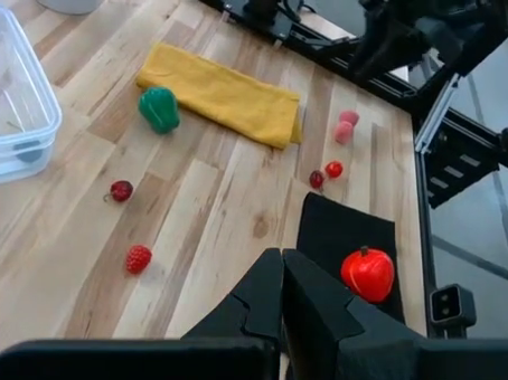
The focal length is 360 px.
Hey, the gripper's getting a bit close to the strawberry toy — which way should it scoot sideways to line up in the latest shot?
left
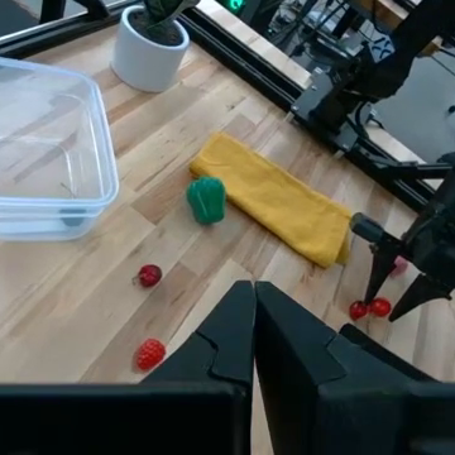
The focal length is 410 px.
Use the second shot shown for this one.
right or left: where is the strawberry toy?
left
